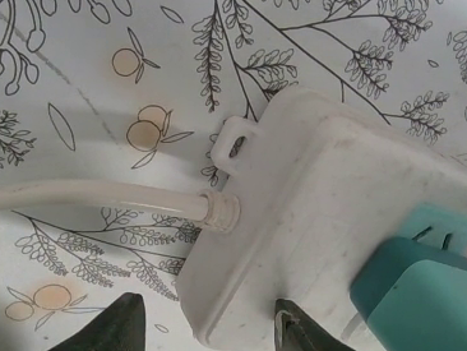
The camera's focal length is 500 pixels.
The remaining forward travel before the fingers are even with the white power strip is one centimetre.
In the photo, the white power strip is found to the right of the gripper.
